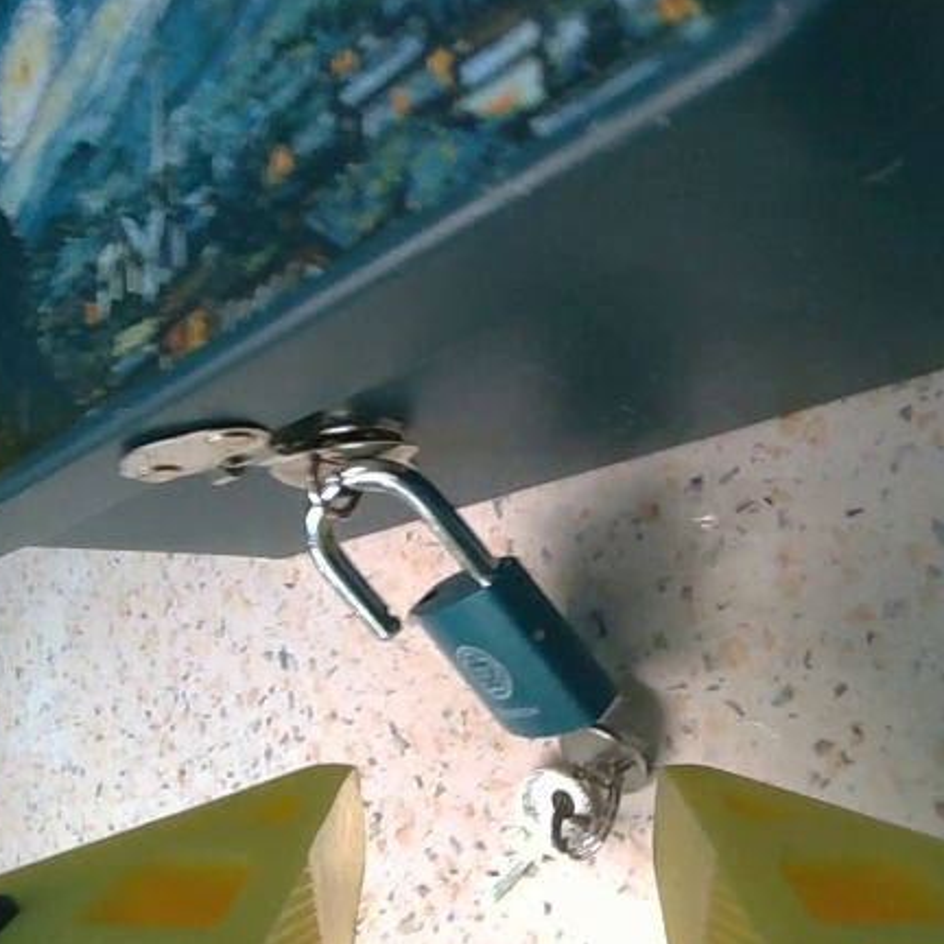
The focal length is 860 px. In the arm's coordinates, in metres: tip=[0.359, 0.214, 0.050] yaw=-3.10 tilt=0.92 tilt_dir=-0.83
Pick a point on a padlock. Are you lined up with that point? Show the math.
Padlock: at (508, 652)
Where the gripper would land if it went straight down: (687, 769)
Offset right in the picture ≈ -0.013 m
Offset up in the picture ≈ 0.017 m
Picture right, in the arm's axes = (cos(yaw), sin(yaw)) = (cos(-3.10), sin(-3.10)) = (-0.999, -0.042)
Picture up, in the arm's axes = (-sin(yaw), cos(yaw)) = (0.042, -0.999)
Move = offset right · picture right + offset up · picture up = -0.013 · (-0.999, -0.042) + 0.017 · (0.042, -0.999) = (0.014, -0.016) m
New position = tip + move = (0.359, 0.214) + (0.014, -0.016) = (0.373, 0.198) m
Length of the move = √(0.014² + (-0.016)²) = 0.021 m
Lined up (within 0.02 m)? 0.021 ≥ 0.02, so no
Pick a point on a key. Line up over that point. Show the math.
Key: at (632, 770)
Where the gripper would land if it went straight down: (687, 769)
Offset right in the picture ≈ -0.008 m
Offset up in the picture ≈ -0.001 m
Picture right, in the arm's axes = (cos(yaw), sin(yaw)) = (cos(-3.10), sin(-3.10)) = (-0.999, -0.042)
Picture up, in the arm's axes = (-sin(yaw), cos(yaw)) = (0.042, -0.999)
Move = offset right · picture right + offset up · picture up = -0.008 · (-0.999, -0.042) + (-0.001) · (0.042, -0.999) = (0.008, 0.001) m
New position = tip + move = (0.359, 0.214) + (0.008, 0.001) = (0.367, 0.215) m
Length of the move = √(0.008² + 0.001²) = 0.008 m
Lined up already (within 0.02 m)? 0.008 < 0.02, so yes
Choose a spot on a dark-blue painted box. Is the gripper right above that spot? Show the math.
Dark-blue painted box: at (449, 219)
Where the gripper would land if it went straight down: (687, 769)
Offset right in the picture ≈ 0.027 m (measured in the arm's xy plane; from this camera angle, the point appears left of the landing spot)
Offset up in the picture ≈ 0.045 m
Picture right, in the arm's axes = (cos(yaw), sin(yaw)) = (cos(-3.10), sin(-3.10)) = (-0.999, -0.042)
Picture up, in the arm's axes = (-sin(yaw), cos(yaw)) = (0.042, -0.999)
Move = offset right · picture right + offset up · picture up = 0.027 · (-0.999, -0.042) + 0.045 · (0.042, -0.999) = (-0.025, -0.046) m
New position = tip + move = (0.359, 0.214) + (-0.025, -0.046) = (0.334, 0.168) m
Length of the move = √((-0.025)² + (-0.046)²) = 0.052 m
Lined up (within 0.02 m)? 0.052 ≥ 0.02, so no
